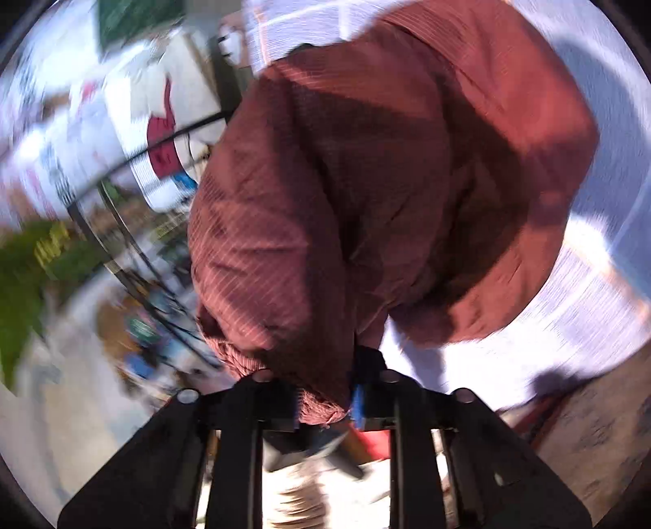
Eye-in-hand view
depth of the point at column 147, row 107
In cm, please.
~100.5 cm.

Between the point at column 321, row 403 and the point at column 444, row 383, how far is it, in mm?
~342 mm.

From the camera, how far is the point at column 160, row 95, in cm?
~93.5 cm.

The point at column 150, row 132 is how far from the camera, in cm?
~110.1 cm.

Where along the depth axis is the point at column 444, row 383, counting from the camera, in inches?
~13.1 in.

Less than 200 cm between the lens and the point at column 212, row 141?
Yes.

